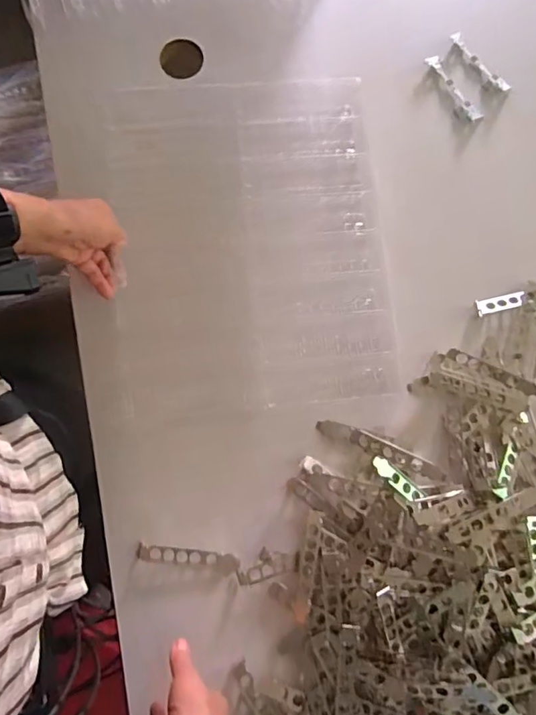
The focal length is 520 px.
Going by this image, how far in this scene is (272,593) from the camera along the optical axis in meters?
0.596

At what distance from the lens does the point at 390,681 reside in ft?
1.862

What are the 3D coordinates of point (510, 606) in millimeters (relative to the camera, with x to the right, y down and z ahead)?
(262, 269, 575)

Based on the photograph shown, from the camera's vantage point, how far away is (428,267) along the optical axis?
26.76 inches

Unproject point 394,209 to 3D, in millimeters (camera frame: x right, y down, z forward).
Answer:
(165, -193, 688)

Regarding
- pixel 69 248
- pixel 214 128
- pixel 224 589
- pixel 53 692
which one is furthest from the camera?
pixel 214 128

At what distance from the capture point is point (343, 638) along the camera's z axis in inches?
22.68

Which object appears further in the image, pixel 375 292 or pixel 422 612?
pixel 375 292

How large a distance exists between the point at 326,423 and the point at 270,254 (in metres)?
0.223

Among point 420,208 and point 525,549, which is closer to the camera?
point 525,549

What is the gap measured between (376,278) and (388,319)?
5.5 centimetres

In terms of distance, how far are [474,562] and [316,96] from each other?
1.928 ft

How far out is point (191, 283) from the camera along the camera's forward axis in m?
0.643

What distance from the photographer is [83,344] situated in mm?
616

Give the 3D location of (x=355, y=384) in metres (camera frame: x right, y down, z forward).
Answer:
(0.106, 0.034, 0.644)

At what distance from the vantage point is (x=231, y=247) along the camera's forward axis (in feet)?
2.135

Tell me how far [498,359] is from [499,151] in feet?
0.885

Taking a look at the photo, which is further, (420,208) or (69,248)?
(420,208)

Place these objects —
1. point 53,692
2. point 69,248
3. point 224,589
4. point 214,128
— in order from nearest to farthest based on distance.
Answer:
point 53,692
point 69,248
point 224,589
point 214,128

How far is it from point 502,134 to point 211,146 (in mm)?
379

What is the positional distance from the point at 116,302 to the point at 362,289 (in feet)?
0.999

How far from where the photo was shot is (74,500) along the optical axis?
51.7cm

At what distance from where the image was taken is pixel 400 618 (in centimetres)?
58.1
